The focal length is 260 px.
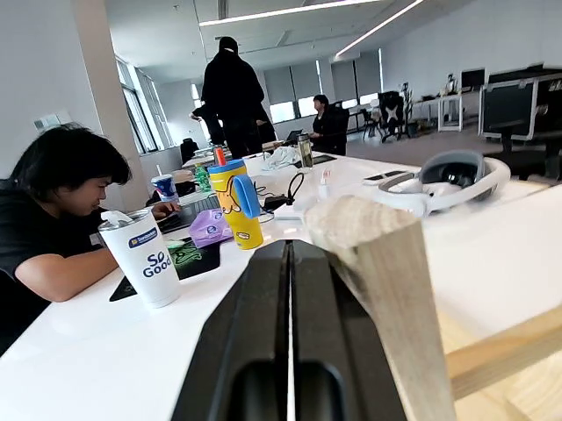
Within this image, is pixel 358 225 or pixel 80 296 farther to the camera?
pixel 80 296

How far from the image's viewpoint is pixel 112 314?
0.503m

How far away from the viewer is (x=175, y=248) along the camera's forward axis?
0.737 meters

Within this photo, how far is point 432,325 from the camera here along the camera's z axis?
90mm

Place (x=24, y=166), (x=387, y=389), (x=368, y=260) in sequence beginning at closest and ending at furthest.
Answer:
(x=387, y=389) → (x=368, y=260) → (x=24, y=166)

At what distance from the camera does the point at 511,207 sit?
527mm

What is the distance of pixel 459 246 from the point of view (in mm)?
450

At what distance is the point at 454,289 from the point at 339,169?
0.910m

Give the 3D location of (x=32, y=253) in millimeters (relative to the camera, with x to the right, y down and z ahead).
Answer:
(-589, 56, 614)

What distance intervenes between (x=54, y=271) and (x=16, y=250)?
0.342 ft

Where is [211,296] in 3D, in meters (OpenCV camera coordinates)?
(-0.138, 0.121, 0.484)

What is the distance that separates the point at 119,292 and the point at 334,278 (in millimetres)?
641

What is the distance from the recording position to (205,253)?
2.224 ft

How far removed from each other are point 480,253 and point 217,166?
1.703 ft

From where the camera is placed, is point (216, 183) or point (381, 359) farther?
point (216, 183)

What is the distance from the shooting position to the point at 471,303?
13.14 inches

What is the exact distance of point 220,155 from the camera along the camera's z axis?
56.1cm

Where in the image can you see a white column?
[89,60]
